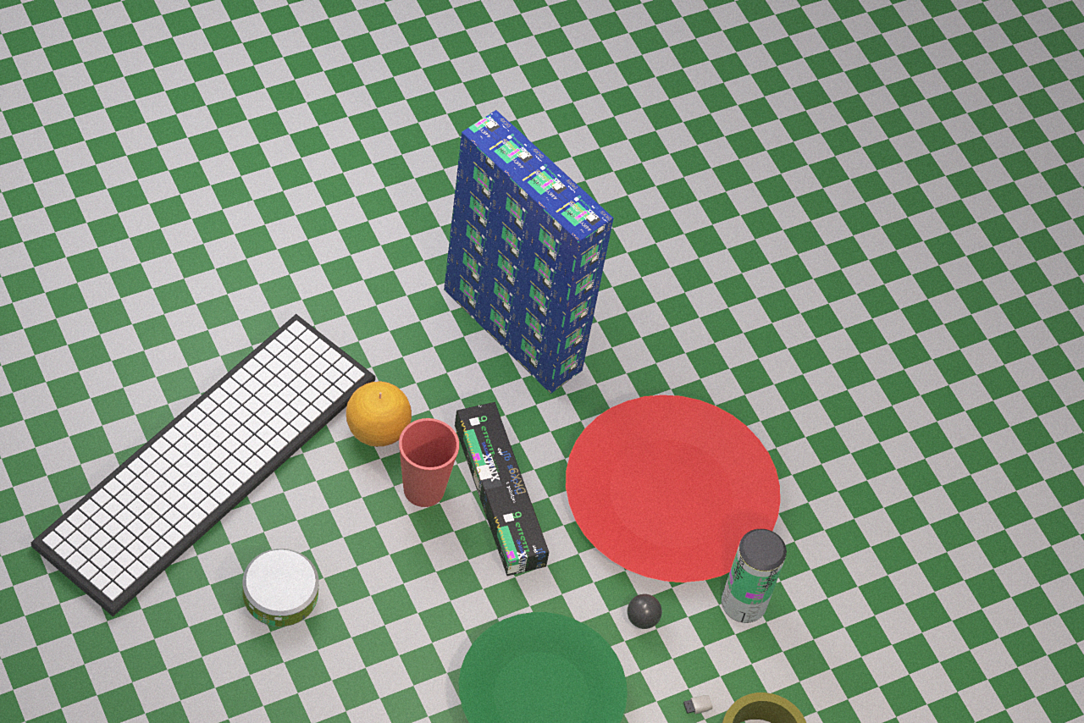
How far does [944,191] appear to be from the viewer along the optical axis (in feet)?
10.50

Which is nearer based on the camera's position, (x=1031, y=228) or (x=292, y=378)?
(x=292, y=378)

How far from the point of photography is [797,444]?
9.724 feet

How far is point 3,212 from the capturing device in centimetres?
303.7

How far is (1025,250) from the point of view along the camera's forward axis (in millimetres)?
3161

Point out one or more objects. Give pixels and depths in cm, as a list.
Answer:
- plug (698,704): 275.0 cm
- ball (644,611): 277.7 cm

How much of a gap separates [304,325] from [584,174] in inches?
17.13

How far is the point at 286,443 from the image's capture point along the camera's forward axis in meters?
2.88

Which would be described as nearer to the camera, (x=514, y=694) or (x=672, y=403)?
(x=514, y=694)

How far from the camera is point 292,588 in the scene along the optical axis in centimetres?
275.2

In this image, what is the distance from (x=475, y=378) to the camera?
2972 millimetres

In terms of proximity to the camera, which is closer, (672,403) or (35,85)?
(672,403)

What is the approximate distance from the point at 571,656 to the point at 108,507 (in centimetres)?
55.3

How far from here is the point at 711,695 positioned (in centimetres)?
276.9

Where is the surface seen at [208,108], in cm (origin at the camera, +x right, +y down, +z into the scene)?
(-42.7, -32.4, 315.7)

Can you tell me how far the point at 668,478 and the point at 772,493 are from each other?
4.87 inches

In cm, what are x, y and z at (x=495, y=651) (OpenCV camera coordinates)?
(-5.2, 32.5, 276.0)

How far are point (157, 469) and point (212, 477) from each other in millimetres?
64
